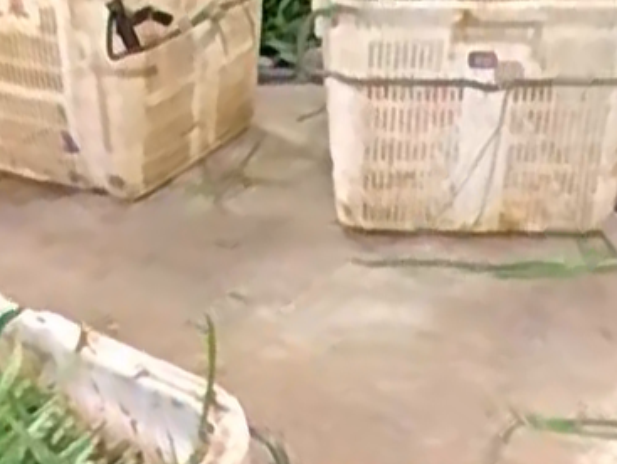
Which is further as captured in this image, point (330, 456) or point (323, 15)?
point (323, 15)

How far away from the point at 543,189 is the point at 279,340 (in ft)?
1.523

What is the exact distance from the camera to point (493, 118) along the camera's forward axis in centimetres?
159.2

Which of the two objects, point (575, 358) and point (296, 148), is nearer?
point (575, 358)

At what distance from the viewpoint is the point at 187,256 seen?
1630mm

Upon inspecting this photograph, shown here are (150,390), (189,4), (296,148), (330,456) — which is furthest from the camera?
(296,148)

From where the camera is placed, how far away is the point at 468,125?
1.597 m

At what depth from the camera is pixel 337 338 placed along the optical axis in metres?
1.481

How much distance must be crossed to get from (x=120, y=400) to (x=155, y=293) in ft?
2.680

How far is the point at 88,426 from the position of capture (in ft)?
2.491

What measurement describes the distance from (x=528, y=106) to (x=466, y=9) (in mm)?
175

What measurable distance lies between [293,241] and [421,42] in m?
0.358

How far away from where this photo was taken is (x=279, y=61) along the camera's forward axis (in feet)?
7.423

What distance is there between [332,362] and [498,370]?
20.0cm

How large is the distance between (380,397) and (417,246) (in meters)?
0.310

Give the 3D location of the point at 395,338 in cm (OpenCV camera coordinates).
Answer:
(10.7, 13.2, 148.9)

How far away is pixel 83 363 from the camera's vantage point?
77.5 cm

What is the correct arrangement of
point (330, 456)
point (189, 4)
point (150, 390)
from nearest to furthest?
point (150, 390)
point (330, 456)
point (189, 4)

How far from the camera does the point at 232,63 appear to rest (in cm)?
184.5

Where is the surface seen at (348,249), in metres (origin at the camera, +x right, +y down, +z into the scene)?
(0.057, 0.025, 1.718)

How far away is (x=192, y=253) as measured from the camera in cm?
163.1

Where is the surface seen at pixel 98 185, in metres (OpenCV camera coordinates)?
(-0.299, -0.066, 1.685)

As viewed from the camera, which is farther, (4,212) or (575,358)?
(4,212)
